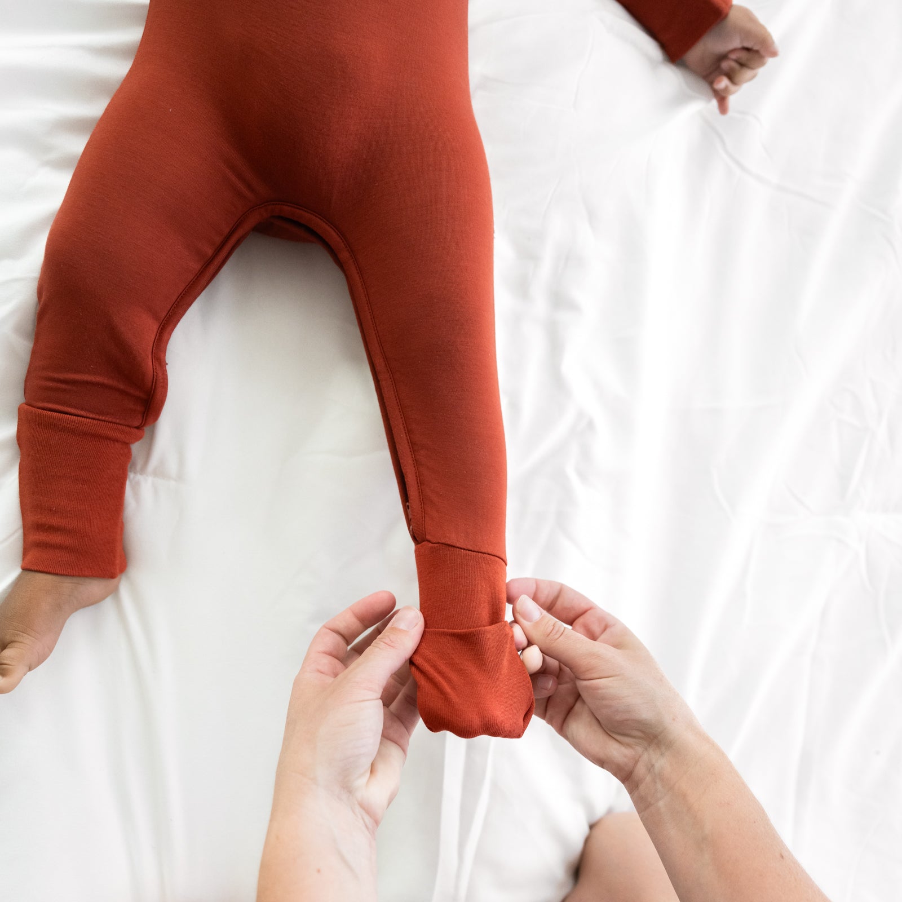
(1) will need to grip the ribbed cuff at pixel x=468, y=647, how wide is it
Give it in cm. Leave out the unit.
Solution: 5.6
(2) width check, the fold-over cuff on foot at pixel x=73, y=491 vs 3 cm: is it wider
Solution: Yes.
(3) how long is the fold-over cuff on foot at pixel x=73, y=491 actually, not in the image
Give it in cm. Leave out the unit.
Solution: 9.1
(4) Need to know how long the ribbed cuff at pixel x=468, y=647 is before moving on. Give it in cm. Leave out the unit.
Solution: 10.4
